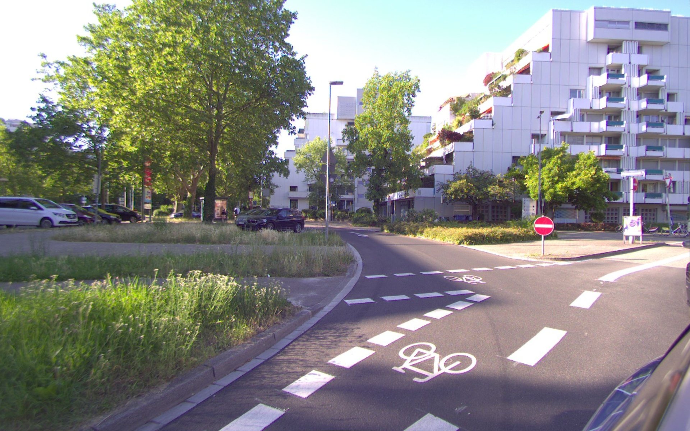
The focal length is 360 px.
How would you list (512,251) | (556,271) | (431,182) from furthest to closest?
(431,182) → (512,251) → (556,271)

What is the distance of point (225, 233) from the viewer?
50.0ft

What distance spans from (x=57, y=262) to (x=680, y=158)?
61735 mm

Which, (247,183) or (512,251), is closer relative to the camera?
(512,251)

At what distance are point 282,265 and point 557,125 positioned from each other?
45690 mm

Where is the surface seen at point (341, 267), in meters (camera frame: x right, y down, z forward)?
(0.02, 1.30, 8.59)

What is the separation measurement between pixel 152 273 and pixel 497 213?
4330 cm

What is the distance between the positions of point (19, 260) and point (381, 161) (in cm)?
3319

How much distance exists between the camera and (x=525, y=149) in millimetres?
43624

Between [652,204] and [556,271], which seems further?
[652,204]

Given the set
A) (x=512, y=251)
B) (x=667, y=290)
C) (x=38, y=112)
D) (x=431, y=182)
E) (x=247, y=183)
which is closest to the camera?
(x=667, y=290)

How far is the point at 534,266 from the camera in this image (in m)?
9.21

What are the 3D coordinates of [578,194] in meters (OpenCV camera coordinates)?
(24.81, -1.71, 37.24)

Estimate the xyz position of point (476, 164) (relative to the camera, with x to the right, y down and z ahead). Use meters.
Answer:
(16.60, -5.51, 43.40)

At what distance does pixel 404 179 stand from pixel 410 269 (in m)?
38.3

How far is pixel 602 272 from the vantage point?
27.4 feet

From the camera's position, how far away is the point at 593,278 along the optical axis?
25.1ft

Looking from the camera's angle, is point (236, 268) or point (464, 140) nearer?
point (236, 268)

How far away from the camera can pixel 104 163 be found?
1054 inches

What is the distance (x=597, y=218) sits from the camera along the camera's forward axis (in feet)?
120

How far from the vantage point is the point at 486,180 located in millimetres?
37659

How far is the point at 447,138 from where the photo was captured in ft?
147

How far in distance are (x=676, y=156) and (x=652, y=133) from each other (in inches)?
166
